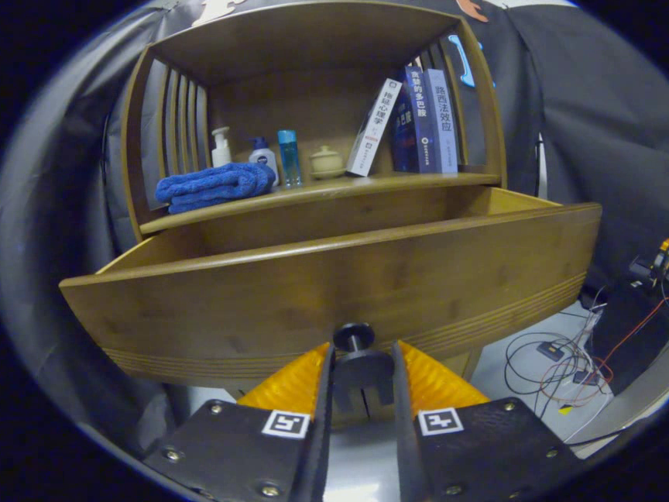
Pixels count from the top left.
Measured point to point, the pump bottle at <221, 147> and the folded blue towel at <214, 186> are 25.2 cm apart.
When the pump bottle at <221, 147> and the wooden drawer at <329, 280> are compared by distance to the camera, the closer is the wooden drawer.
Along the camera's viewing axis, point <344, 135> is 58.8 cm out.
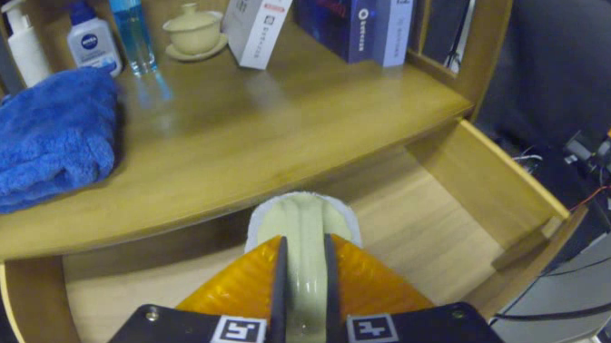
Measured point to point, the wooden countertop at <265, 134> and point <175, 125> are 9.1 cm apart.
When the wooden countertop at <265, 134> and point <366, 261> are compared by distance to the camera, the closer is point <366, 261>.
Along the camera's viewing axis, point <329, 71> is 32.7 cm out.
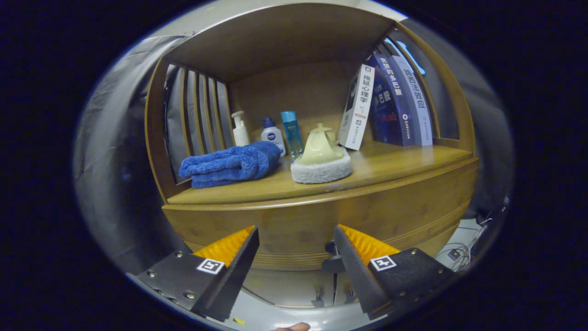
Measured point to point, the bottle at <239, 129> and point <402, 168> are 41.9 cm apart.
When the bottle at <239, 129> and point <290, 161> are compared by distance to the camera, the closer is point <290, 161>.
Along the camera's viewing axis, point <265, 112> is 46.6 cm out.
